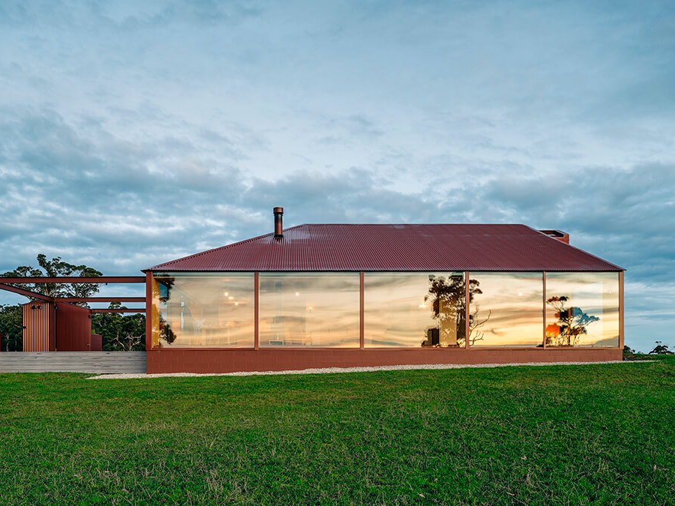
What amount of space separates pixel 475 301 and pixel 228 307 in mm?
7829

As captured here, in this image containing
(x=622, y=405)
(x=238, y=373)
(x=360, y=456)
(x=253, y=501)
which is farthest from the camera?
(x=238, y=373)

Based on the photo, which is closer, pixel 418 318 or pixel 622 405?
pixel 622 405

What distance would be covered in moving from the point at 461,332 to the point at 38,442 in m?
13.5

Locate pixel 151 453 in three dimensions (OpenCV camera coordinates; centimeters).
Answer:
(-228, 245, 695)

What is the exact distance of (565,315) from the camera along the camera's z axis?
1881cm

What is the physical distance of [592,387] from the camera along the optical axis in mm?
11096

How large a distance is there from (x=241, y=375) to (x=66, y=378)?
5.07 metres

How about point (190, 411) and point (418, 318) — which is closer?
point (190, 411)

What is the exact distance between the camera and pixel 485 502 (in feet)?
18.2

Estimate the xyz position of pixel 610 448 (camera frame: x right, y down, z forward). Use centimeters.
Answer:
(326, 235, 709)

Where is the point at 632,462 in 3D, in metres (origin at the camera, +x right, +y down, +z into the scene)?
(3.32, 2.36, 6.67)

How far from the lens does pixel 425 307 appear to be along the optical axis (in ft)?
60.7

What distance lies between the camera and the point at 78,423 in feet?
29.0

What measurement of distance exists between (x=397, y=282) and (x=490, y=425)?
411 inches

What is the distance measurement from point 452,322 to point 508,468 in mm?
12259

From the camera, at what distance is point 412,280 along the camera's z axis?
60.7 ft

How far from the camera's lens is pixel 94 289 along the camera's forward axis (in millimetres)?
37060

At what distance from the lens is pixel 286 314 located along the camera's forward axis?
17.9 m

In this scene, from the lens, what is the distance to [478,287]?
733 inches

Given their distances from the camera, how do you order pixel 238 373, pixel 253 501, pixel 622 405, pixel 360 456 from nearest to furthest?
pixel 253 501 → pixel 360 456 → pixel 622 405 → pixel 238 373

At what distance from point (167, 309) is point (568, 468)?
45.1 ft
